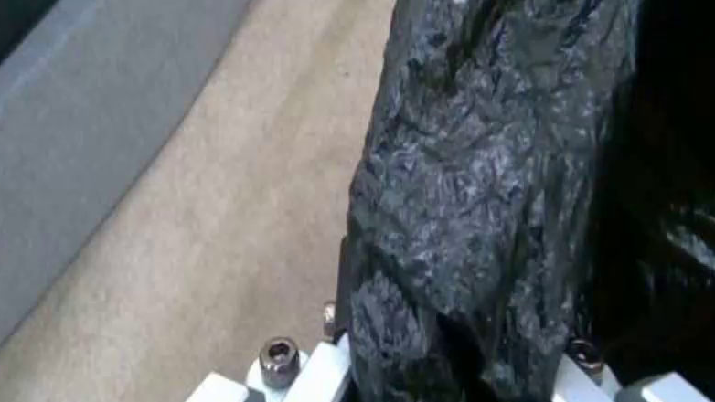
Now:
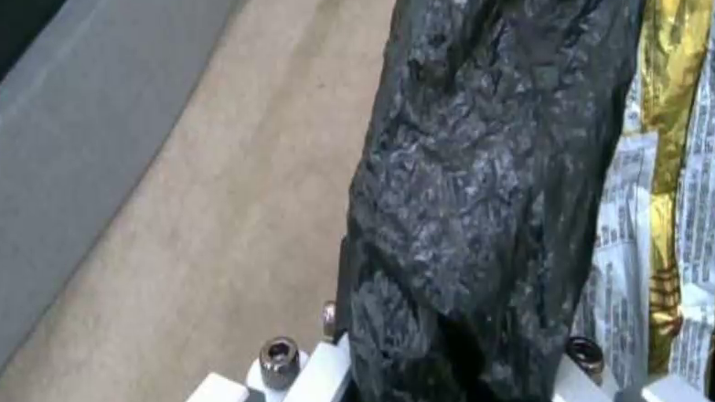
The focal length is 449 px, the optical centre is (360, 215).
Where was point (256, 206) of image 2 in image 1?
[275, 191]
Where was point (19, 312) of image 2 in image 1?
[30, 277]
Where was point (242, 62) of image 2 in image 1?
[266, 42]
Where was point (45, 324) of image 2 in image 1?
[55, 293]
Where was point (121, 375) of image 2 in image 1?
[130, 351]
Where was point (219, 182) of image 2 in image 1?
[238, 163]
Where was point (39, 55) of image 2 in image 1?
[62, 16]
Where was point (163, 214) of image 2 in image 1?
[179, 190]
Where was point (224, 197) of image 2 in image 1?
[242, 179]
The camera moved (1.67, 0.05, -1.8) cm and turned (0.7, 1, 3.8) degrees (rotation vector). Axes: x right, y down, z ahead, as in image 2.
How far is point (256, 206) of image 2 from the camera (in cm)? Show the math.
In image 1: (275, 191)
Lens distortion: small
Corrected for the turn = (275, 191) rotated by (-0.7, -1, -3.8) degrees = (266, 202)
Shift in x = 266 - 256 = 10 px
Pixels from centre = 266 - 360 = -94 px
Depth = (focal length * move right - pixels from centre * move ahead) / shift = (449 * 1.67 - (-94) * (-1.8)) / 10 = (749.83 - 169.2) / 10 = 580.63 / 10 = 58.1 cm
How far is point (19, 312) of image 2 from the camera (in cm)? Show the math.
In image 1: (30, 277)
Lens distortion: small, but non-square pixels can throw off triangulation
Depth ~ 51.9 cm
